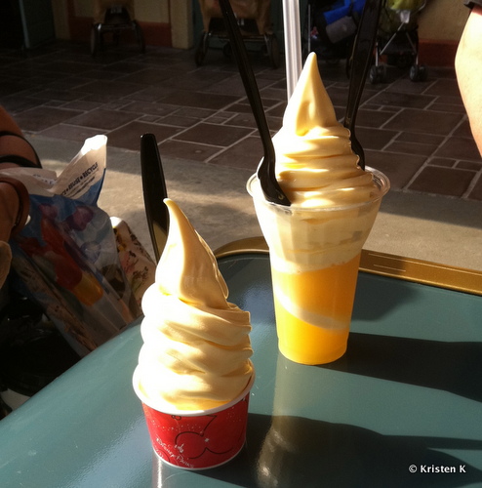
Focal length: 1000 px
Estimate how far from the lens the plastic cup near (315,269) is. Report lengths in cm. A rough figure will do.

That's 76 centimetres.

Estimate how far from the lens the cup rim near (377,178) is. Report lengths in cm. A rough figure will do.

That's 78 centimetres.

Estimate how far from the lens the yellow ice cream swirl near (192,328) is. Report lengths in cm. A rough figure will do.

That's 66 centimetres.

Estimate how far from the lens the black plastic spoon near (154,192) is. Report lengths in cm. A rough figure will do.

That's 74 centimetres.

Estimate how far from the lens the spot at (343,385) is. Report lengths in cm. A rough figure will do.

That's 77 centimetres.

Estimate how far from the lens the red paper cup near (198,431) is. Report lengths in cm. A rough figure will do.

That's 68 centimetres.

